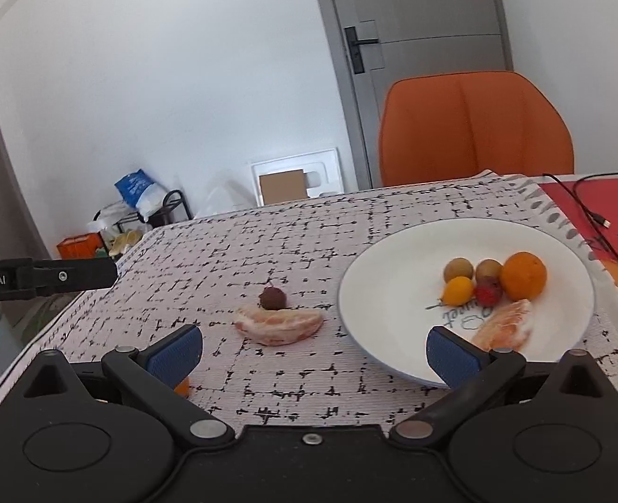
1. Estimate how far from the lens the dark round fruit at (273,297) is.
Approx. 13.1 inches
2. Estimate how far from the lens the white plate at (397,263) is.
Approx. 12.7 inches
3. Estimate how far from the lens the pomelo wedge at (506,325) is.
Approx. 8.5 inches
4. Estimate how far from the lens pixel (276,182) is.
Approx. 71.6 inches
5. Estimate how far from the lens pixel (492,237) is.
Approx. 12.1 inches
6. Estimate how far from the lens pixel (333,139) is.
Approx. 67.3 inches
